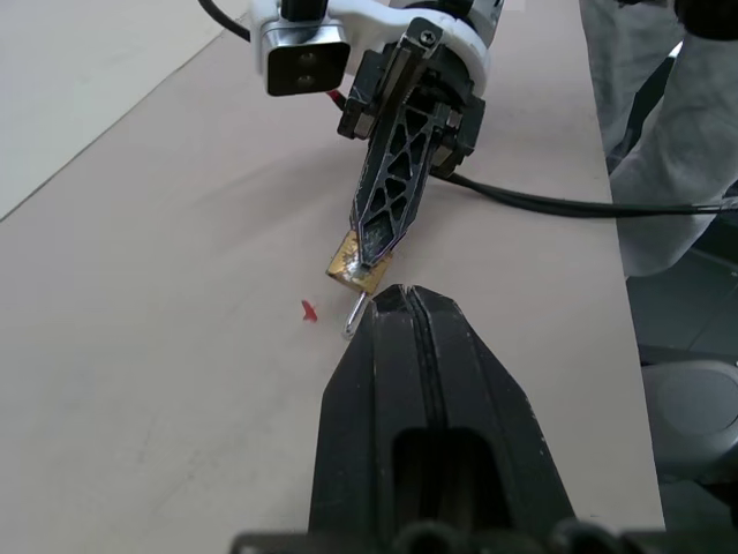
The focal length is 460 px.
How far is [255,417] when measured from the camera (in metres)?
0.199

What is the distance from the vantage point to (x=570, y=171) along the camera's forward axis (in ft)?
1.035

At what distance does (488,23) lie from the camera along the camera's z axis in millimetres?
229

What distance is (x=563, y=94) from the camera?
1.381ft

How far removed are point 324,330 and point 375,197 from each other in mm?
72

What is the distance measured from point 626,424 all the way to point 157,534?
19.9 cm

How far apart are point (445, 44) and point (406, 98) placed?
0.107 ft

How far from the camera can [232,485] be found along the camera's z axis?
18.1 cm

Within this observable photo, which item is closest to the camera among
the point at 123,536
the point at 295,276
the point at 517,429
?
the point at 517,429

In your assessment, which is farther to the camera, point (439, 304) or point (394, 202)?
point (394, 202)

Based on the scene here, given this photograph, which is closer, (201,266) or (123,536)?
(123,536)

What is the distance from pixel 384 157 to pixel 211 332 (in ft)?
0.393

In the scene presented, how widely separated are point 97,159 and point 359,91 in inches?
8.93

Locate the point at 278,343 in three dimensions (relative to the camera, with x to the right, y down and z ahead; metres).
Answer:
(-0.044, 0.031, 0.223)

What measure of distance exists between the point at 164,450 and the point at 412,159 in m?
0.164

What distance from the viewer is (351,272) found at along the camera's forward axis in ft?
0.647

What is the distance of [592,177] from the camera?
12.18 inches

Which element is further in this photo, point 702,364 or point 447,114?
point 702,364

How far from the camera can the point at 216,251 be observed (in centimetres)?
26.3

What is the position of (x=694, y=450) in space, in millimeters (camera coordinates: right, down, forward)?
(228, 121, 315)

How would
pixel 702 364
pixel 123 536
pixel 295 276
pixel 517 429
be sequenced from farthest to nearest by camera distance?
pixel 702 364, pixel 295 276, pixel 123 536, pixel 517 429

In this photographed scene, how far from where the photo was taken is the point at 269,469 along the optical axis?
185 millimetres

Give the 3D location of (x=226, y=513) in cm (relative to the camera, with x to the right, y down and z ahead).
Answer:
(-5.5, 9.1, 17.5)
